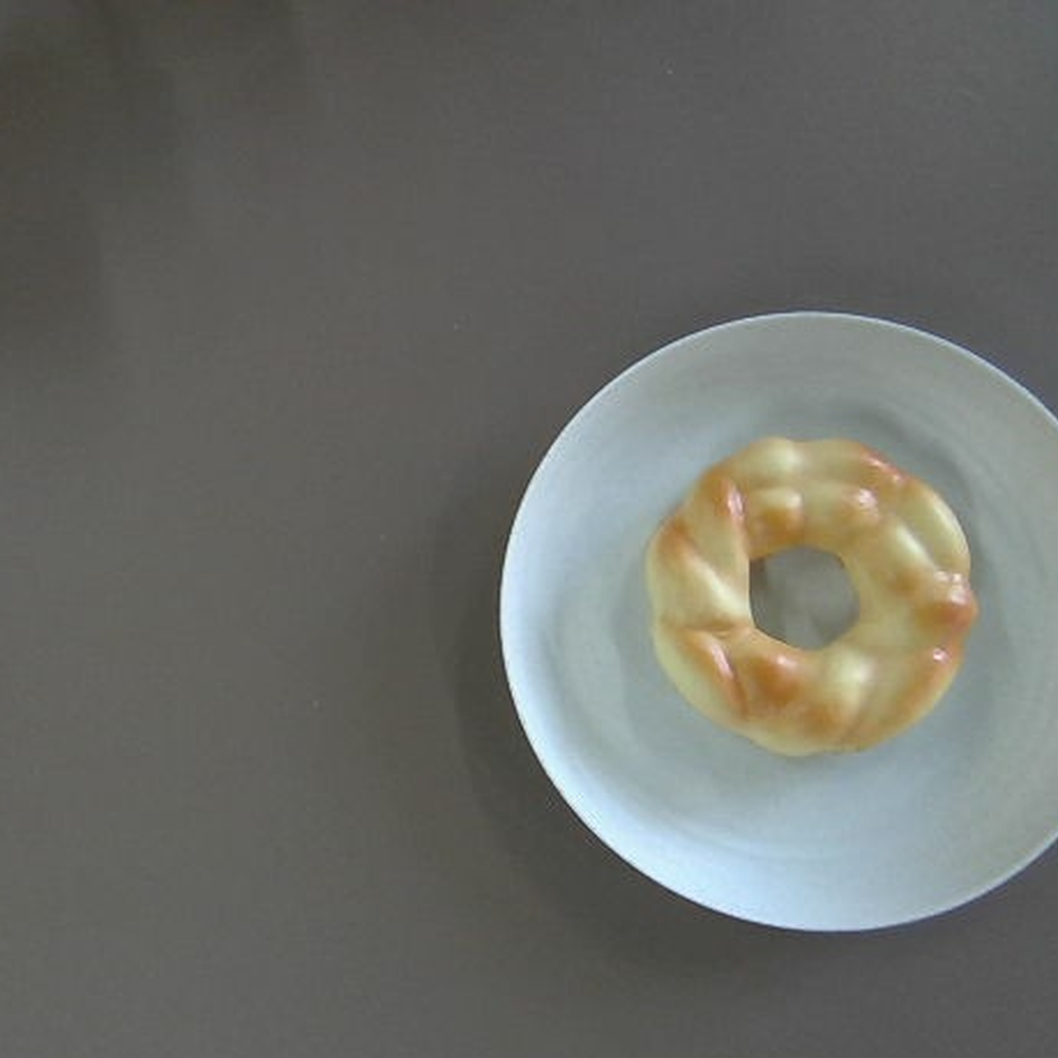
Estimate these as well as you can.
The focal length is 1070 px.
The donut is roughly 10.1 cm across.
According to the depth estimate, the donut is 35.2 cm from the camera.
